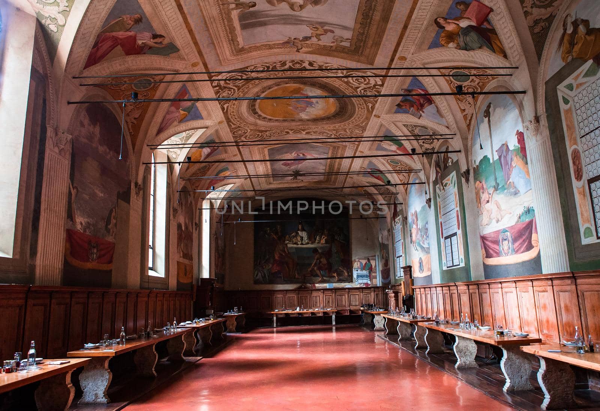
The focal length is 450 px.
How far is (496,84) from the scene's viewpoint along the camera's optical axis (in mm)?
11195

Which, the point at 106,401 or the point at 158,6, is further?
the point at 158,6

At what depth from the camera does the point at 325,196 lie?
2850 cm

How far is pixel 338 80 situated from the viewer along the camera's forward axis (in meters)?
13.2

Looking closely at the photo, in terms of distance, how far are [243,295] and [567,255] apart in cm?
2186

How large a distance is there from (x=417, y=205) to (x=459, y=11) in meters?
11.1

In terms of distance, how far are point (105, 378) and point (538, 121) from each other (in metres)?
9.59

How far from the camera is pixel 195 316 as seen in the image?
2025 cm

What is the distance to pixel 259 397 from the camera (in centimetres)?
768

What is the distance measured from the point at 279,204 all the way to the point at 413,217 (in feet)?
34.0

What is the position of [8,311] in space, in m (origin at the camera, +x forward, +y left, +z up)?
(7.09, 4.61, -1.68)

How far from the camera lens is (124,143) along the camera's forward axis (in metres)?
12.9

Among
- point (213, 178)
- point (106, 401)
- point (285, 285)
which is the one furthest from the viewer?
point (285, 285)

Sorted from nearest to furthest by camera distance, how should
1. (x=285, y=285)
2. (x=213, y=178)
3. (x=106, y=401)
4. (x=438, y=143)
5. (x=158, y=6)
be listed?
(x=106, y=401) < (x=158, y=6) < (x=438, y=143) < (x=213, y=178) < (x=285, y=285)

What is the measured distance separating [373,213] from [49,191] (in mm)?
21530

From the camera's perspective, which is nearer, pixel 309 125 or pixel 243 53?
pixel 243 53

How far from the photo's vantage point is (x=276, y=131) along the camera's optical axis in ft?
58.2

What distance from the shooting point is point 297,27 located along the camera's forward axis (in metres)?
11.0

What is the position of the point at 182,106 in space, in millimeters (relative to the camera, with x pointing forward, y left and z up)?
(13789, 3595, 3032)

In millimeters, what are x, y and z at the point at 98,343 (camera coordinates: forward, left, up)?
(9164, 4110, -2818)

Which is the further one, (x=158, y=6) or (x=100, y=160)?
(x=100, y=160)

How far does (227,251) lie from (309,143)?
1254cm

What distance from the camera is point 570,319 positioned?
824 centimetres
